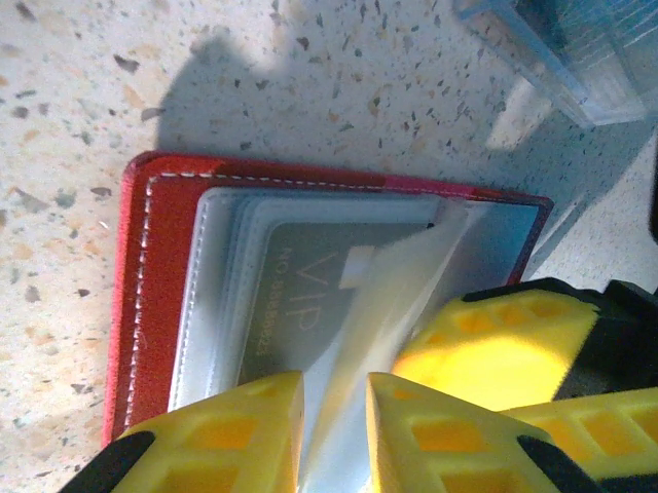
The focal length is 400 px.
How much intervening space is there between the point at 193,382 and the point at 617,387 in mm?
134

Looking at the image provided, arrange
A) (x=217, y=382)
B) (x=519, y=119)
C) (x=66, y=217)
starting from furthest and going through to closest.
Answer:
1. (x=519, y=119)
2. (x=217, y=382)
3. (x=66, y=217)

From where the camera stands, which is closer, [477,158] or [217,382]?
[217,382]

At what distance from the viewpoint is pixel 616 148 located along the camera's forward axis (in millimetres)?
199

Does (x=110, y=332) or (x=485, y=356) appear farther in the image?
(x=485, y=356)

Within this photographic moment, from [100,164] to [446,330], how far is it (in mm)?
102

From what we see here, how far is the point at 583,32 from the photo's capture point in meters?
0.105

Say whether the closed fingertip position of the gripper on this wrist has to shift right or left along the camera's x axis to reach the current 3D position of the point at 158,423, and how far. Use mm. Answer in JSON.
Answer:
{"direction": "left", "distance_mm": 30}

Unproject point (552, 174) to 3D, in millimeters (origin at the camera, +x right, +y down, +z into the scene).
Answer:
(93, -30, 165)

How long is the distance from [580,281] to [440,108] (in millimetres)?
224

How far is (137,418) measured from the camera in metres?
0.077

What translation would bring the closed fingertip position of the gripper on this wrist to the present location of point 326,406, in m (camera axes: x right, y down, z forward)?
(-0.002, 0.011, 0.020)

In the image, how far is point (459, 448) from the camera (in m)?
0.070

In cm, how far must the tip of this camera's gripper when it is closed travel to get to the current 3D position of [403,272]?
3.7

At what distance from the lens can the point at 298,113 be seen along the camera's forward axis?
0.258 ft

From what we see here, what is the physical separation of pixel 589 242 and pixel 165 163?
0.848ft

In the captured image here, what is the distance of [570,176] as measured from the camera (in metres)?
0.177

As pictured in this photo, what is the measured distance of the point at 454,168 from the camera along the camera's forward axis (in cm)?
12.0

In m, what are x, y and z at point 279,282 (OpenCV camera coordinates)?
(-0.010, 0.007, 0.081)

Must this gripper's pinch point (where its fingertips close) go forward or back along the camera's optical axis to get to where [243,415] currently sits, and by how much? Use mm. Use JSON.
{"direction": "back", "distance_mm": 23}

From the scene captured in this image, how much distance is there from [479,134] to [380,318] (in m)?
0.063

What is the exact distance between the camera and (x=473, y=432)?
6.6 cm

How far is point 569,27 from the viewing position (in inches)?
4.03

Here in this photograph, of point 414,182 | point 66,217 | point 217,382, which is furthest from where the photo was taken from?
point 414,182

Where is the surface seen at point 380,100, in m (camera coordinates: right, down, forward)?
(0.012, -0.033, 0.090)

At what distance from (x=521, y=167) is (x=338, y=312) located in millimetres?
95

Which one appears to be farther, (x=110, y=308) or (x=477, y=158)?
(x=477, y=158)
